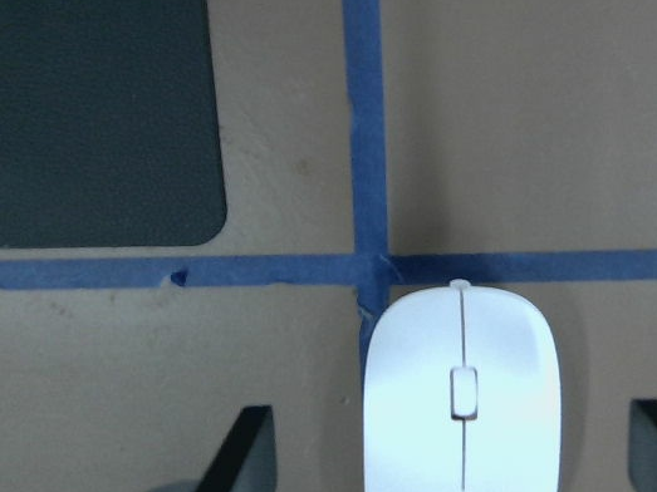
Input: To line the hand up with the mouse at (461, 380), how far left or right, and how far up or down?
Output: right: 0.4 cm; up: 0.8 cm
